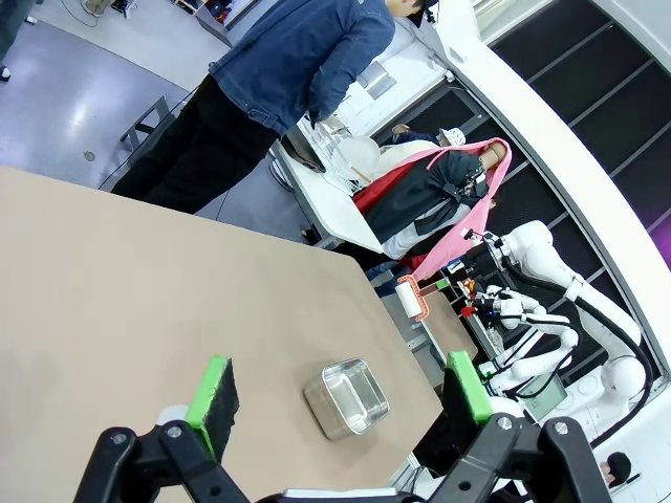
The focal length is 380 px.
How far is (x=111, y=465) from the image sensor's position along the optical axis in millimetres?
75

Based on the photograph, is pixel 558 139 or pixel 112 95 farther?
pixel 558 139

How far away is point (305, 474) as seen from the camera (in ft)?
1.603

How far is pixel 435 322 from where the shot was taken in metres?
2.222

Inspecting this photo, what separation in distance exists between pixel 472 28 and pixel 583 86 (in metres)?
1.579

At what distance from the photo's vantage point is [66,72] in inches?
69.79

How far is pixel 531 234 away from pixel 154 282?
0.874 m

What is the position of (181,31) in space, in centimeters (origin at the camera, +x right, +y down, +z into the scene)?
(-172.3, -254.1, 353.2)

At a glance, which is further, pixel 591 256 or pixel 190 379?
pixel 591 256

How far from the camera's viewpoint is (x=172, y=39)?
3232mm

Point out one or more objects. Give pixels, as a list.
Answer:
- roller (411, 302)
- pan (346, 396)

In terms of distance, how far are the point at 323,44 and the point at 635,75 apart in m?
4.396

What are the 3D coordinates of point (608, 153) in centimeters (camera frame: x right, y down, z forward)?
(300.1, -113.7, 330.7)

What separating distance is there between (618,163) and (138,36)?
4.987 meters

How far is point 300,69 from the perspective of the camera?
40.85 inches

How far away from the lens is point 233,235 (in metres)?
0.740

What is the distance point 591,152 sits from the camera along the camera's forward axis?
3418 mm

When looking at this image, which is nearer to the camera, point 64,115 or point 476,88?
point 64,115
